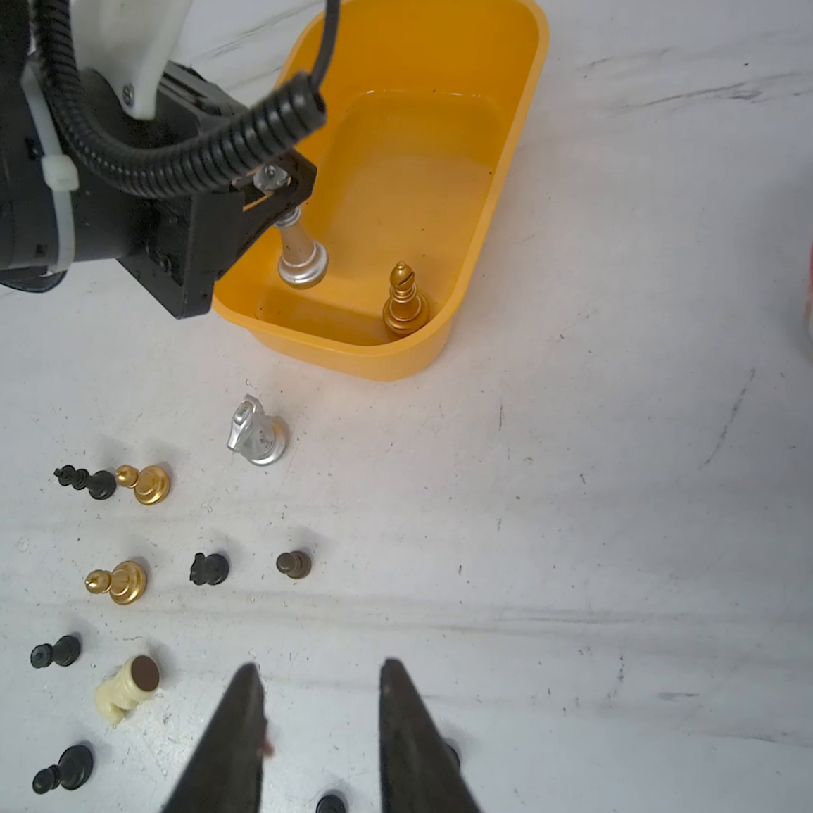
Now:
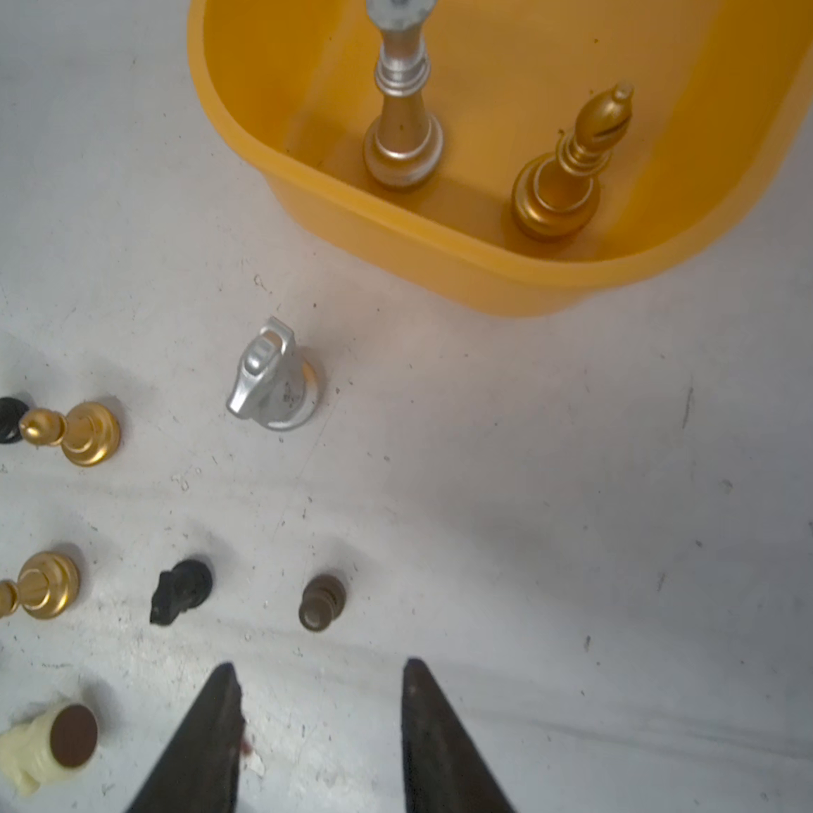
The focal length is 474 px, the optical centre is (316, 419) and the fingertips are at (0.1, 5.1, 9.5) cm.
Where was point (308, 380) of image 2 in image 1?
[278, 433]
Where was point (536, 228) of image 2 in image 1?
[398, 331]
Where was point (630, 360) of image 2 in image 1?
[464, 396]
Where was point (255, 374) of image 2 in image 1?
[240, 424]
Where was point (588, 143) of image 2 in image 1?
[400, 287]
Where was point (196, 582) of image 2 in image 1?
[218, 564]
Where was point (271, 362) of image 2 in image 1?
[248, 416]
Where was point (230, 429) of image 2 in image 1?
[235, 471]
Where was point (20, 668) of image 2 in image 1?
[109, 644]
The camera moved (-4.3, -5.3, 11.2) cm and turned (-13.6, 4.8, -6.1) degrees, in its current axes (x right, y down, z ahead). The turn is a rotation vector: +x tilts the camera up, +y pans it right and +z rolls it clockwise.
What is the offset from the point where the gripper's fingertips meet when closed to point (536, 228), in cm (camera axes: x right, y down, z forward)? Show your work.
Same point in image 1: (398, 331)
Lens distortion: small
With the camera's turn undone = (398, 331) rotated by (13.6, -4.8, 6.1) degrees = (378, 217)
Parallax in x = 378 − 536 = -158 px
Pixels from centre = 378 − 316 = 62 px
Depth = (focal length × move right − pixels from centre × move ahead) ÷ parallax = (474 × (-4.3) − 62 × 11.2) ÷ (-158) = (-2038.2 − 694.4) ÷ (-158) = -2732.6 ÷ (-158) = 17.3 cm
Right of the camera ≈ 8.1 cm
Down from the camera ≈ -6.5 cm
From the fingertips = (right, down, depth) − fingertips = (8.1, -6.5, 17.3) − (0.1, 5.1, 9.5) = (8.0, -11.6, 7.8) cm
If I closed now, would that point be between the fingertips? no
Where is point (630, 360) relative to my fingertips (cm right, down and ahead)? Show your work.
Same point in image 1: (464, 396)
Lens distortion: small
With the camera's turn undone = (464, 396) rotated by (13.6, -4.8, 6.1) degrees = (434, 296)
Parallax in x = 434 − 630 = -196 px
Pixels from centre = 434 − 316 = 118 px
Depth = (focal length × move right − pixels from centre × move ahead) ÷ parallax = (474 × (-4.3) − 118 × 11.2) ÷ (-196) = (-2038.2 − 1321.6) ÷ (-196) = -3359.8 ÷ (-196) = 17.1 cm
Right of the camera = (x − centre x) × depth ÷ focal length = (630 − 316) × 17.1 ÷ 474 = 11.3 cm
Down from the camera = (y − centre y) × depth ÷ focal length = (360 − 419) × 17.1 ÷ 474 = -2.1 cm
From the fingertips = (right, down, depth) − fingertips = (11.3, -2.1, 17.1) − (0.1, 5.1, 9.5) = (11.2, -7.2, 7.6) cm
If I closed now, would that point be between the fingertips? no
